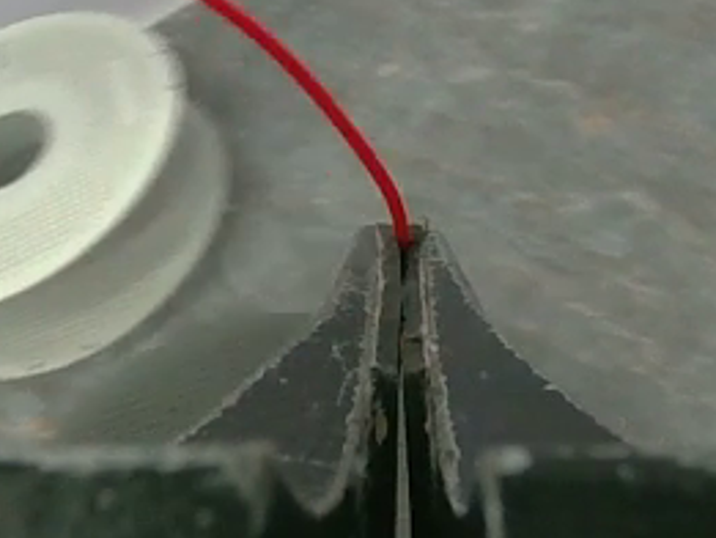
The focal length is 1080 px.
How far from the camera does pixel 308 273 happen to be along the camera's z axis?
549 mm

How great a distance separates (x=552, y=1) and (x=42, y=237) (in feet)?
1.00

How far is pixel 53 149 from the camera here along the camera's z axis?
21.91 inches

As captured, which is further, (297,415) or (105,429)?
(105,429)

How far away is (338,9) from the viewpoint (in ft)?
2.13

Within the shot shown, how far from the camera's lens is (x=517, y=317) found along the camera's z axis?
49.9cm

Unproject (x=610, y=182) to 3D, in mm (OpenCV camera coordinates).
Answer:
(124, -43, 522)

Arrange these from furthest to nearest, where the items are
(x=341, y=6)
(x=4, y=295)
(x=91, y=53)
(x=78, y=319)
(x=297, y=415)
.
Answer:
(x=341, y=6) > (x=91, y=53) > (x=78, y=319) > (x=4, y=295) > (x=297, y=415)

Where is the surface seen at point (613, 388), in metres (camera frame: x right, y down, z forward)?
(0.110, 0.051, 0.467)

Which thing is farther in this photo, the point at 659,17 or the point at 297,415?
the point at 659,17

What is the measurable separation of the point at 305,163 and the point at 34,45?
0.557ft

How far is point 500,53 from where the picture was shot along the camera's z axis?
59.1 cm

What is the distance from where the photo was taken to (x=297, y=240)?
22.12 inches

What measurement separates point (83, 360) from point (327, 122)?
18.1 cm

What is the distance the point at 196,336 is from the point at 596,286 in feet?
0.65

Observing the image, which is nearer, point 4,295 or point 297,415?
point 297,415

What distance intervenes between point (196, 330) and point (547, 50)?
241mm

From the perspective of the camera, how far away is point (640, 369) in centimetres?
46.8

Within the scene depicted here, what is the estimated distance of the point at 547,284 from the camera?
0.50 metres

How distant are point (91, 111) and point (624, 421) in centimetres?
31.0

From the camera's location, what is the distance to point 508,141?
55.5 centimetres

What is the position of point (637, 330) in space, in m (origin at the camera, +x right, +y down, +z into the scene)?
(0.124, 0.027, 0.478)

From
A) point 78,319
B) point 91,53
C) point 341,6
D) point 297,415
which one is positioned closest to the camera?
point 297,415
